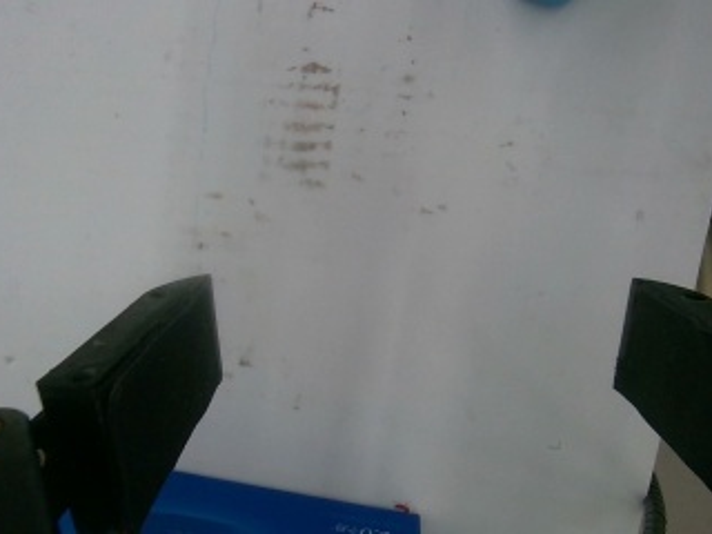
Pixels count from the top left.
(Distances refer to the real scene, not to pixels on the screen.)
What distance is there between pixel x=167, y=234 and pixel x=512, y=94? No need to be exact.
Around 217 mm, point to point.
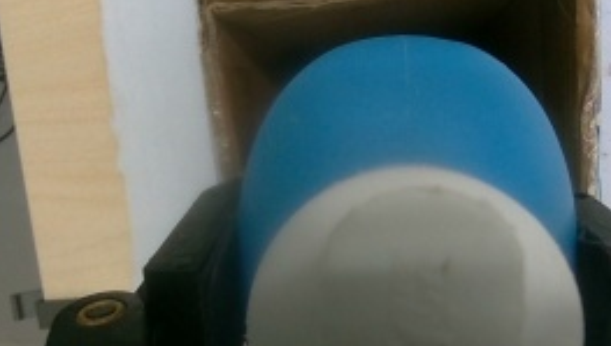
What distance is there between pixel x=509, y=221 and pixel x=303, y=344? No need to be exact.
Around 30 mm, point to point.
